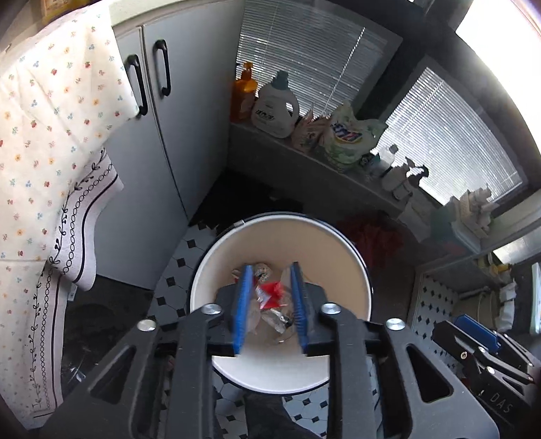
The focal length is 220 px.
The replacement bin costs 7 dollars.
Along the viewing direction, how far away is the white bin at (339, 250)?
292 mm
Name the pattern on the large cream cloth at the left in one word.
floral
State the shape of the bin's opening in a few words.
round
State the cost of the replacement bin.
7 dollars
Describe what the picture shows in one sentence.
A gripper with blue fingertips is held above an open white bin with some rubbish in it, beside grey cabinets and a ledge of bottles under windows with blinds.
